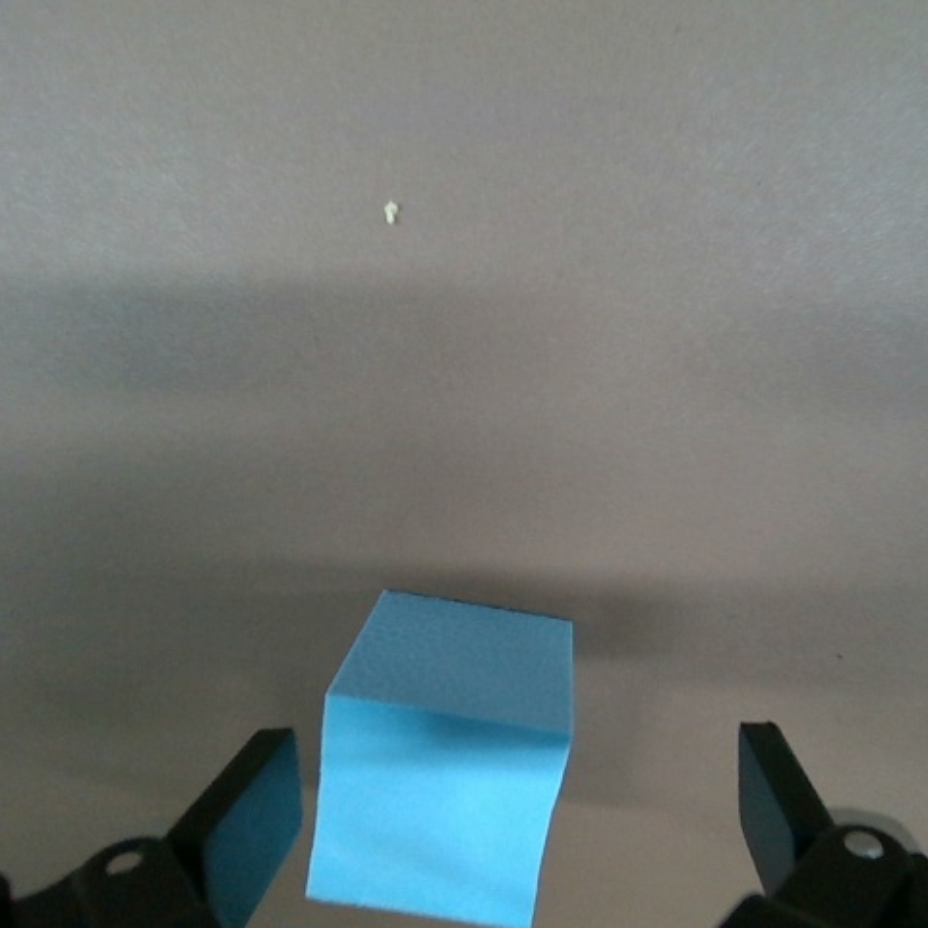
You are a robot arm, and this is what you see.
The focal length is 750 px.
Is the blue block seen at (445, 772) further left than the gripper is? yes
